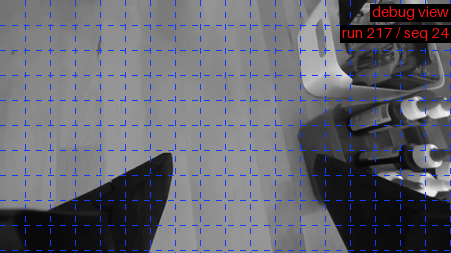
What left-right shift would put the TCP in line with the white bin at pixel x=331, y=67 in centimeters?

Approximately 12.8 centimetres right.

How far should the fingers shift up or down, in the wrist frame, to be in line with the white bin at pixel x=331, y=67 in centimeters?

Offset is 2.2 centimetres up.

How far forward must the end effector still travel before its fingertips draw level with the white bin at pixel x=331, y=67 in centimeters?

I'd say 20.7 centimetres.

